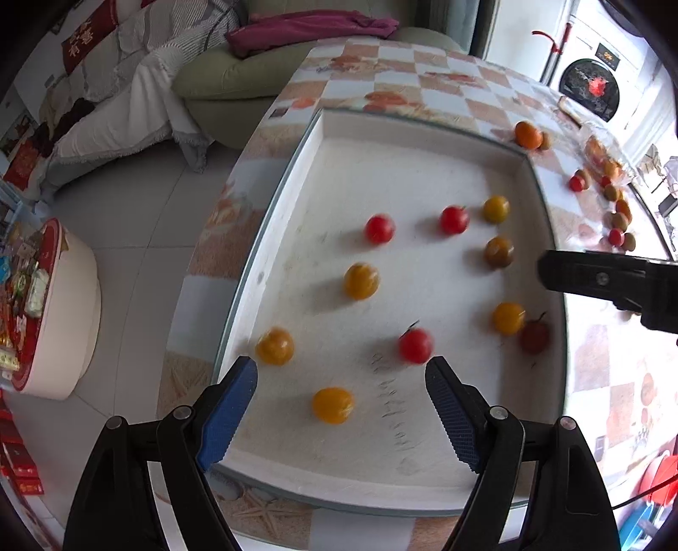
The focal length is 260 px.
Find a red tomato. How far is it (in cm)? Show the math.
Location: (416, 345)
Edges: (401, 359), (429, 333)
Span in pixels = √((429 - 401)² + (359 - 333)²) = 38 px
Real span ≈ 2.1 cm
Distance from the camera = focal length × real span / span in pixels = 260 × 2.1 / 38 = 14.4 cm
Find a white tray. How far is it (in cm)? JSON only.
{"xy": [381, 178], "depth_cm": 20.5}
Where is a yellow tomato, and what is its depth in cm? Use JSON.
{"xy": [333, 404], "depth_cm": 12.8}
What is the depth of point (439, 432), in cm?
13.4
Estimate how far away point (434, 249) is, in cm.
17.9
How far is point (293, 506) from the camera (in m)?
0.119
